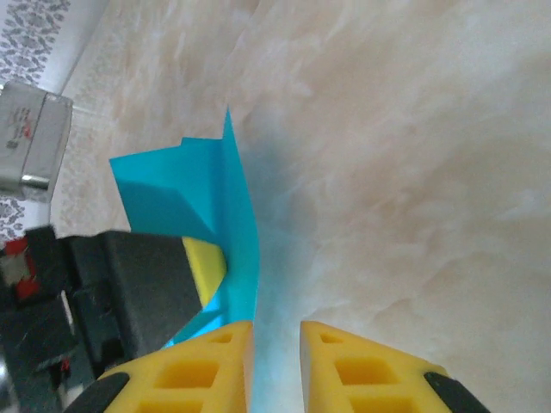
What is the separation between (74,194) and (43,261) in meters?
0.475

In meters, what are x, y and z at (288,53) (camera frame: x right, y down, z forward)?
(0.008, -0.092, 0.197)

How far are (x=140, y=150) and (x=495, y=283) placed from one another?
328 millimetres

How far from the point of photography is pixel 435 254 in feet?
0.414

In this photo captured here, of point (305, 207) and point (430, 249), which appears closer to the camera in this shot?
point (430, 249)

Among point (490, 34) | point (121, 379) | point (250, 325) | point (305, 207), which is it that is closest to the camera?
point (121, 379)

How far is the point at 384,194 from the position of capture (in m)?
0.144

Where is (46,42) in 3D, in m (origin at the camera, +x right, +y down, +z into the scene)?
(-0.396, -0.289, 0.578)

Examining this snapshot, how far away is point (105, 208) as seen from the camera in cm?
40.8

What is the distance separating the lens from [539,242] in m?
0.104

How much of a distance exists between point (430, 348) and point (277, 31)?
18.9cm

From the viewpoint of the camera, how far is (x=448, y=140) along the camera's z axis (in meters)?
0.127

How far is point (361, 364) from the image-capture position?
7.1cm

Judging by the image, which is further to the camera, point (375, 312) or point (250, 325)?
point (375, 312)

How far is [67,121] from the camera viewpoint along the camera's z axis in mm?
146

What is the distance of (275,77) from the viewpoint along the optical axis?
0.204 metres

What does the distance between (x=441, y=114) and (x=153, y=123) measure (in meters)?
0.275

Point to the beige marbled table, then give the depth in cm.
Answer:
[413,172], 13.6 cm
